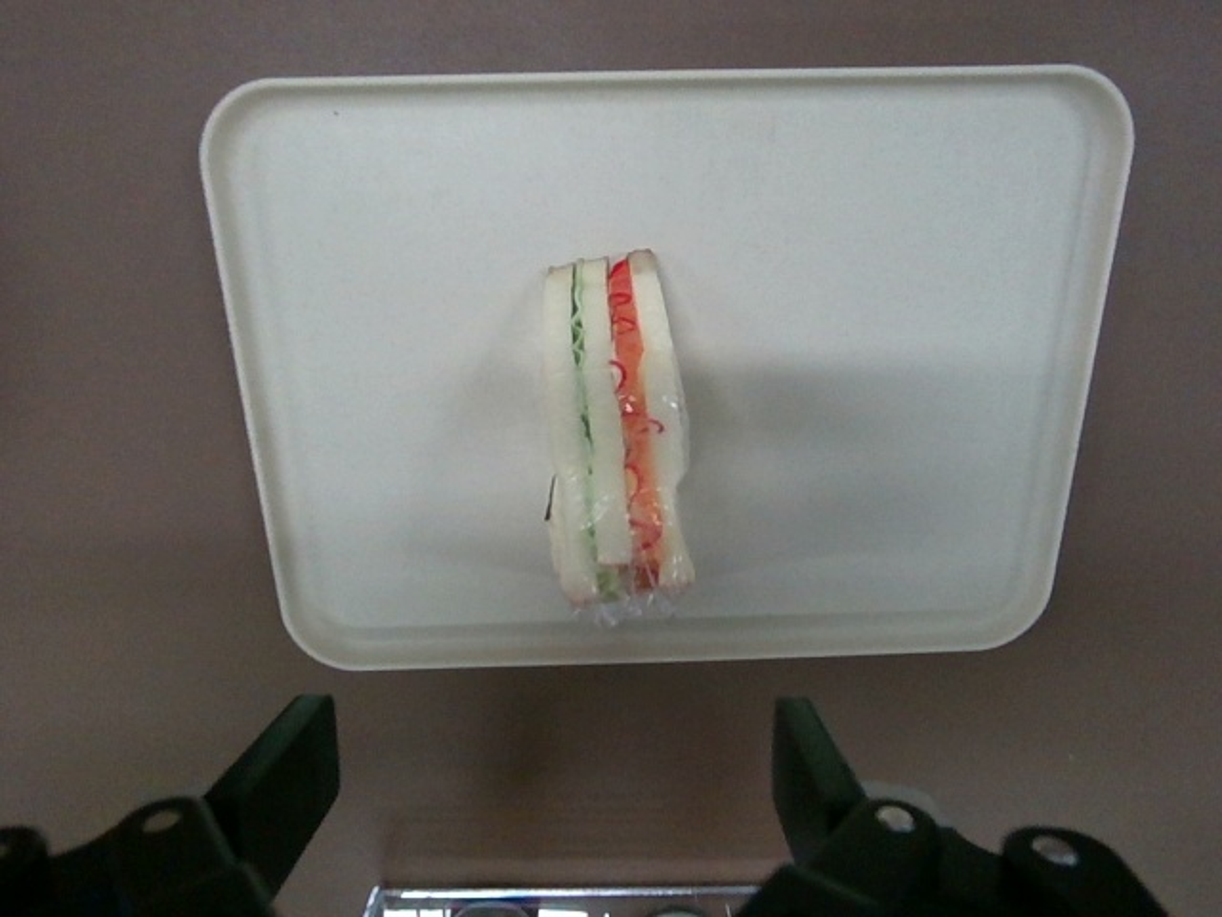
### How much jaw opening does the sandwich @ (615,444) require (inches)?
~2.1 inches

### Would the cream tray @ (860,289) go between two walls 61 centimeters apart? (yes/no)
yes

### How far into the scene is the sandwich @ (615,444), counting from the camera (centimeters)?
~28.6 centimeters

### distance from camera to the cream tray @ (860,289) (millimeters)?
~323 millimeters

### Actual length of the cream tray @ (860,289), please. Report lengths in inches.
~15.1 inches

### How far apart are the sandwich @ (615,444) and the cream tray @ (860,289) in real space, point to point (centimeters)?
~13.2 centimeters

